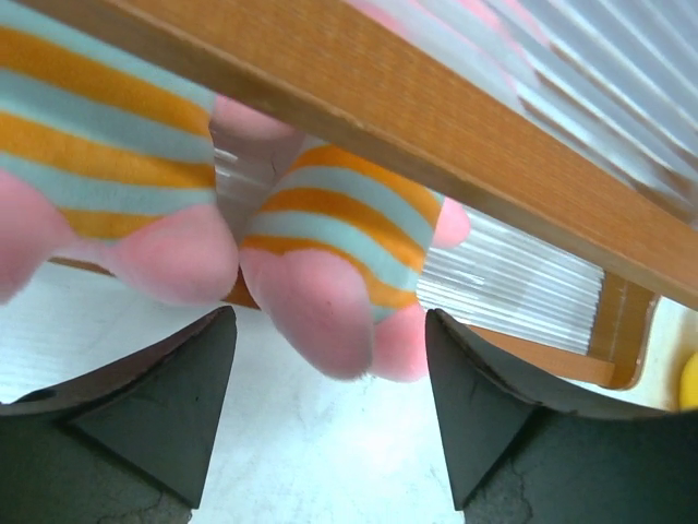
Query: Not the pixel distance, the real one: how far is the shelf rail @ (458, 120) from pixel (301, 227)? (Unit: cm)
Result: 7.1 cm
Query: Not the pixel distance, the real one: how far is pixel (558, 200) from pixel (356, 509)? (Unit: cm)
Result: 23.9 cm
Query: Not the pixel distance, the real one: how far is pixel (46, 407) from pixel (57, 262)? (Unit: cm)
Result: 14.1 cm
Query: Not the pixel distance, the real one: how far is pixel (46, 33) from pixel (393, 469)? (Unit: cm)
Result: 27.2 cm
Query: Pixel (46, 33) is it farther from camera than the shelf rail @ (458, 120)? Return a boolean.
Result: True
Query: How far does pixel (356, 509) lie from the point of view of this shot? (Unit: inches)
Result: 10.3 in
